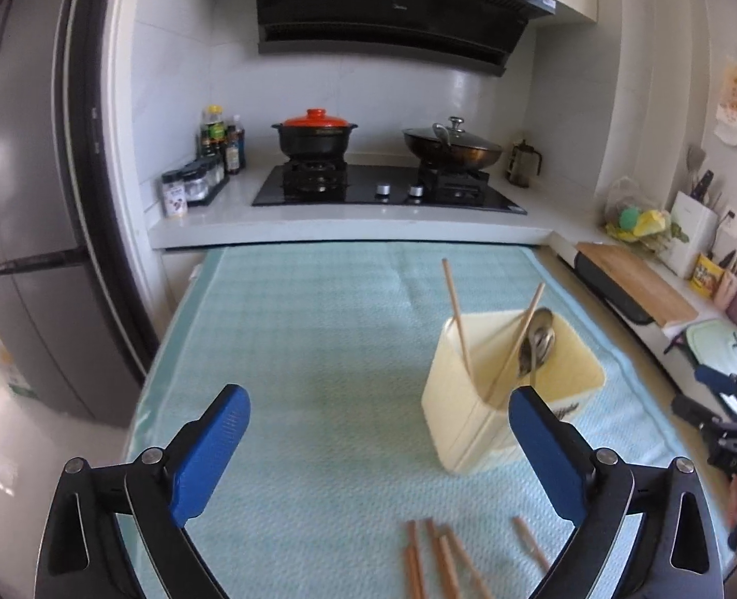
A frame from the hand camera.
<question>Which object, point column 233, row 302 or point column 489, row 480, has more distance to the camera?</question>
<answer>Point column 233, row 302</answer>
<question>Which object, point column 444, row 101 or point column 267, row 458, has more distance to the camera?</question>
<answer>Point column 444, row 101</answer>
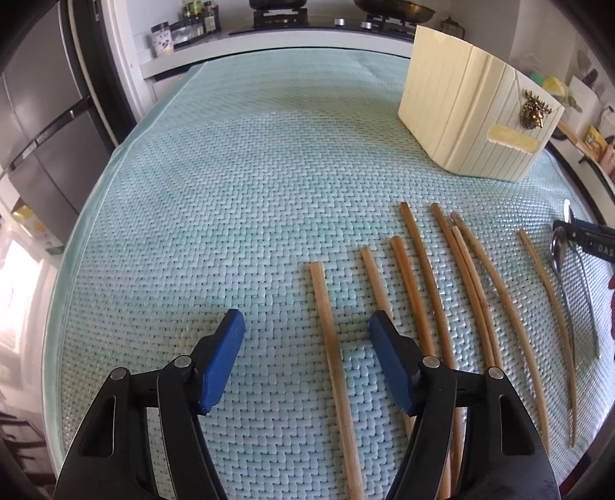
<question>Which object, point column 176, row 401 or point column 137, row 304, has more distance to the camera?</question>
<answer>Point column 137, row 304</answer>
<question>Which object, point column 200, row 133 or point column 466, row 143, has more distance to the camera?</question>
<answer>Point column 200, row 133</answer>
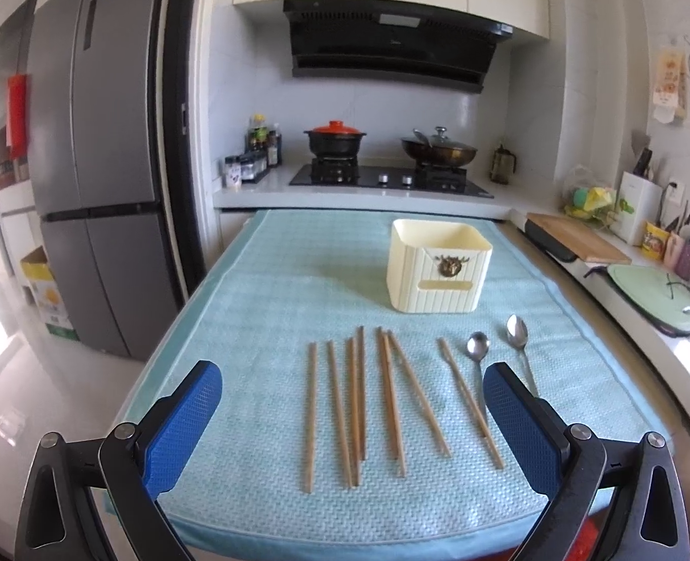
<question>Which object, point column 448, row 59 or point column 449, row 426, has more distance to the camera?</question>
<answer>Point column 448, row 59</answer>
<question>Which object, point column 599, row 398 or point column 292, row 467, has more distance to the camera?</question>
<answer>Point column 599, row 398</answer>
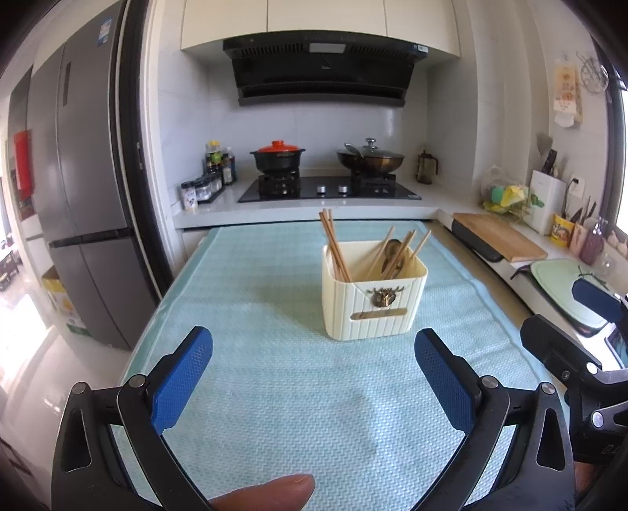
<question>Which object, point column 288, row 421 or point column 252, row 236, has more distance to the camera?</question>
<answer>Point column 252, row 236</answer>
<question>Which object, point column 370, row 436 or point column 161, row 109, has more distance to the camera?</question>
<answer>Point column 161, row 109</answer>
